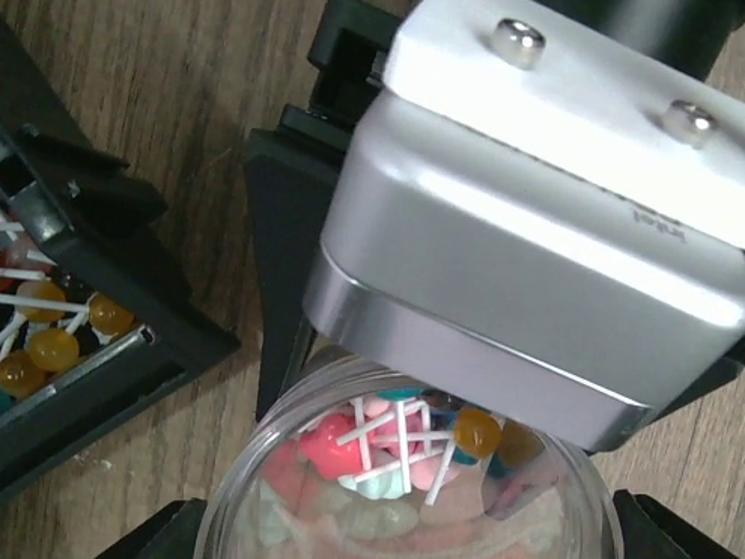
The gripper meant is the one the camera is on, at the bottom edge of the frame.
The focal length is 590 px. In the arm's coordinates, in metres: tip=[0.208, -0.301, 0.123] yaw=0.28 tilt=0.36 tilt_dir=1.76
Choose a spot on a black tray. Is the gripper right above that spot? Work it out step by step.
Black tray: at (148, 365)
Spot straight below the gripper: (402, 423)
Gap right in the picture ≈ -0.072 m
Gap up in the picture ≈ 0.017 m
Picture right, in the arm's axes = (cos(yaw), sin(yaw)) = (cos(0.28), sin(0.28)) = (0.961, 0.276)
Picture up, in the arm's axes = (-sin(yaw), cos(yaw)) = (-0.276, 0.961)
Move = gap right × picture right + gap up × picture up = -0.072 × (0.961, 0.276) + 0.017 × (-0.276, 0.961) = (-0.074, -0.004) m
New position = tip + move = (0.208, -0.301) + (-0.074, -0.004) = (0.134, -0.305) m
Distance to move = √((-0.074)² + (-0.004)²) = 0.074 m
Lined up (within 0.02 m)? 0.074 ≥ 0.02, so no
